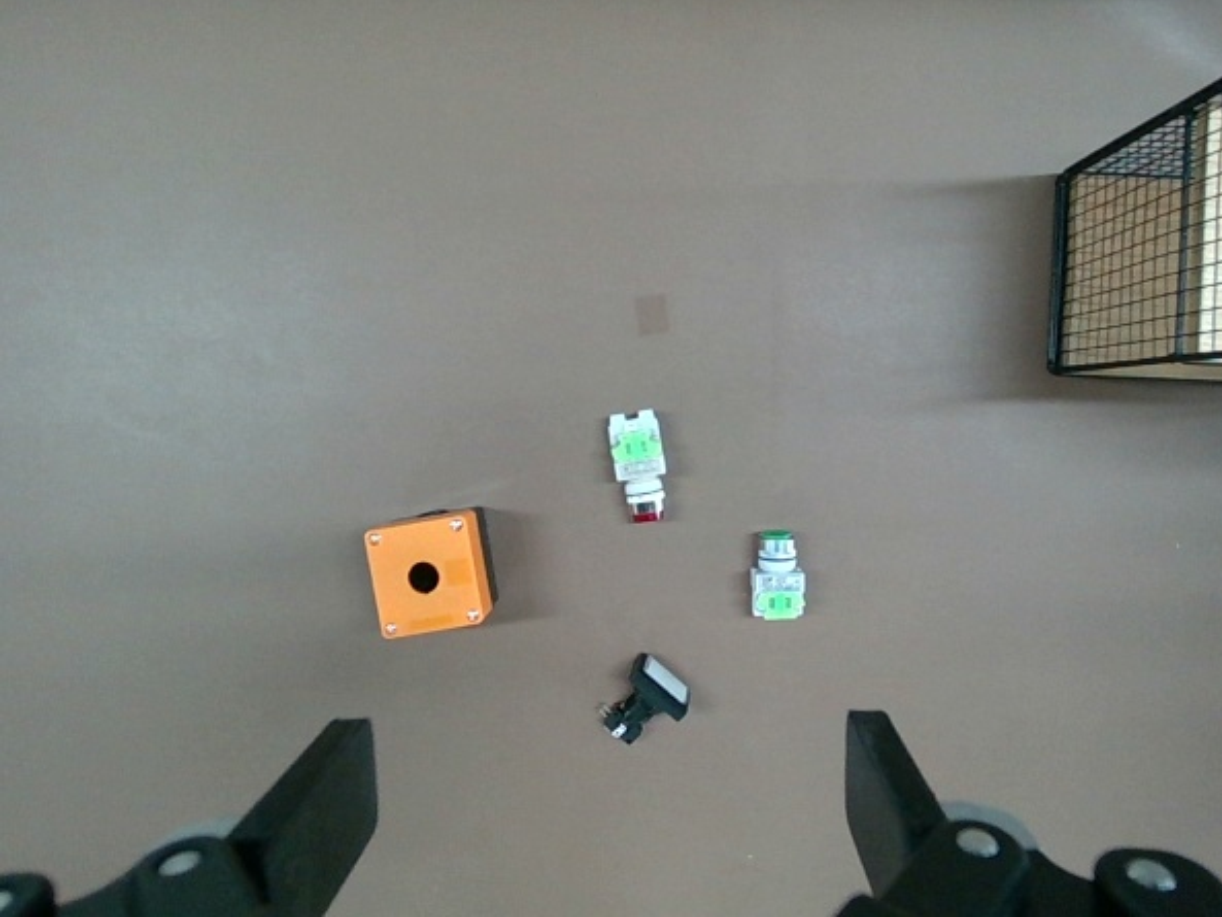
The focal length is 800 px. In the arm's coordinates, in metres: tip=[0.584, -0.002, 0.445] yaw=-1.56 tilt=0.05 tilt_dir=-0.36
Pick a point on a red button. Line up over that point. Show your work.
Red button: pixel (637, 466)
Where the gripper would land: (642, 493)
Gap right in the image ≈ -0.004 m
Gap up in the image ≈ 0.020 m
Image right, in the arm's axes = (cos(yaw), sin(yaw)) = (cos(-1.56), sin(-1.56)) = (0.011, -1.000)
Image up, in the arm's axes = (-sin(yaw), cos(yaw)) = (1.000, 0.011)
Move = gap right · image right + gap up · image up = -0.004 · (0.011, -1.000) + 0.020 · (1.000, 0.011) = (0.020, 0.004) m
New position = tip + move = (0.584, -0.002) + (0.020, 0.004) = (0.604, 0.002) m
Length of the move = √(0.020² + 0.004²) = 0.02040 m
Lined up to begin with (within 0.02 m)? 0.02040 ≥ 0.02, so no
